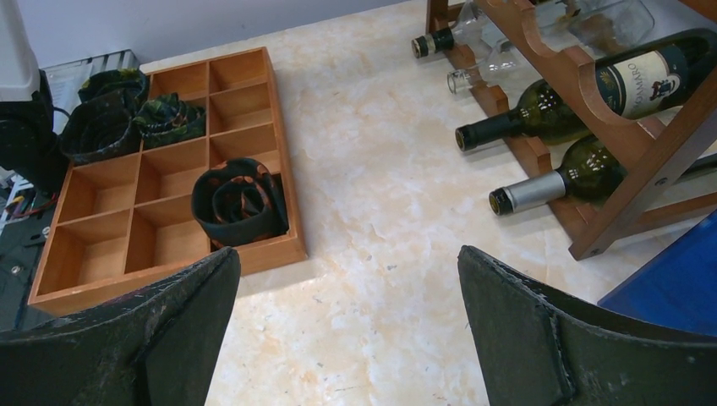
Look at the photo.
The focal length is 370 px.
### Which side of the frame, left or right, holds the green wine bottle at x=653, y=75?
right

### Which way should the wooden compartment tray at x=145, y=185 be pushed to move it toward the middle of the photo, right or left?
right

